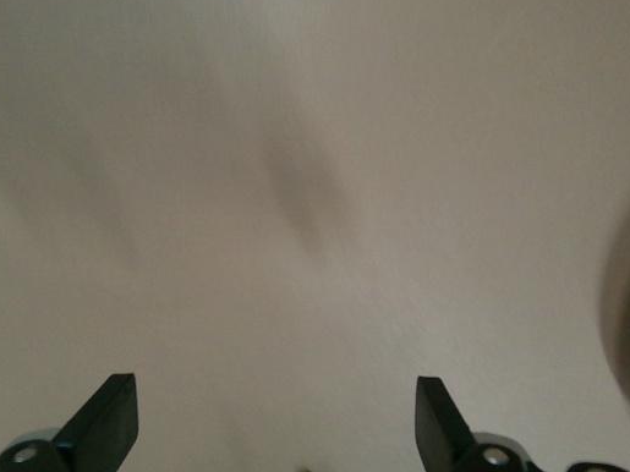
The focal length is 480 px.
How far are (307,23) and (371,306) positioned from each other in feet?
0.475

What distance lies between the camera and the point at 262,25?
0.736 ft

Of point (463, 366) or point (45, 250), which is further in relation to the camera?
point (463, 366)

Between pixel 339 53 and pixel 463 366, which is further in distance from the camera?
pixel 463 366

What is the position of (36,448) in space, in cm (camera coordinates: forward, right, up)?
(10.6, -6.3, -4.8)

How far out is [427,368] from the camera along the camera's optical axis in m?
0.256

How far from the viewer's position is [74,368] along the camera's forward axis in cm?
24.5

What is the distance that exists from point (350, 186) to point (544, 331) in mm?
132

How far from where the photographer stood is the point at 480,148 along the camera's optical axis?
0.239 metres

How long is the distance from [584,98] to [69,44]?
255 mm

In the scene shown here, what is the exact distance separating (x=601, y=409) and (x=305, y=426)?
0.164 metres

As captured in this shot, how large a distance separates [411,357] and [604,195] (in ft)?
0.432

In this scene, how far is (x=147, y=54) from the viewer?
223mm

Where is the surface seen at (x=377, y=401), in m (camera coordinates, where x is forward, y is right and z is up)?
(0.258, 0.033, -0.089)

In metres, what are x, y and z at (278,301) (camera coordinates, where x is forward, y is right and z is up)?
(0.246, -0.019, -0.034)

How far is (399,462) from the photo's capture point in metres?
0.264

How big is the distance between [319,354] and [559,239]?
13.9cm

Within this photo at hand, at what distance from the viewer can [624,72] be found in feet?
0.779

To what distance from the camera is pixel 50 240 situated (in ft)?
0.769

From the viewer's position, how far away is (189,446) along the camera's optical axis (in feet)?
0.839

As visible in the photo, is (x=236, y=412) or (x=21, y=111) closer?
(x=21, y=111)
